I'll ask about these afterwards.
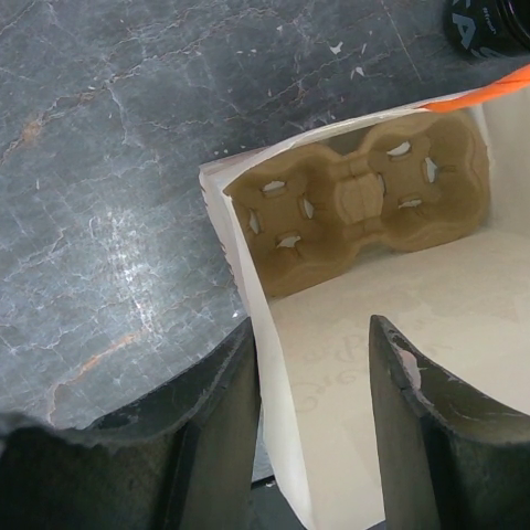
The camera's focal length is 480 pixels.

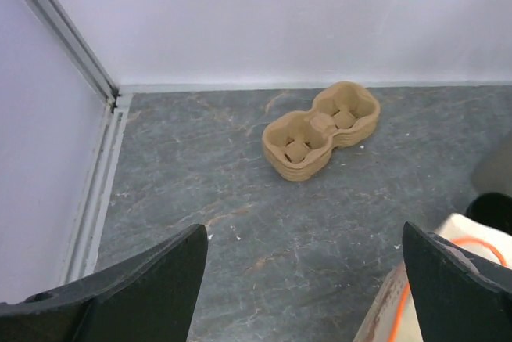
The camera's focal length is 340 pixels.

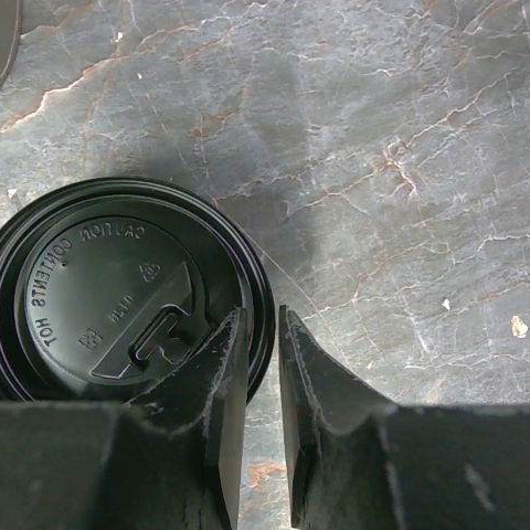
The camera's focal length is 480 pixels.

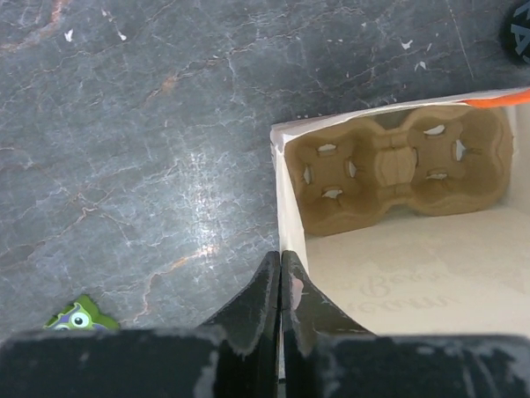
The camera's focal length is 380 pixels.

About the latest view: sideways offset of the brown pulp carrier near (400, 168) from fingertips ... Right: 0.098 m
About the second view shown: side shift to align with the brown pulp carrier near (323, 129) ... Right: 0.030 m
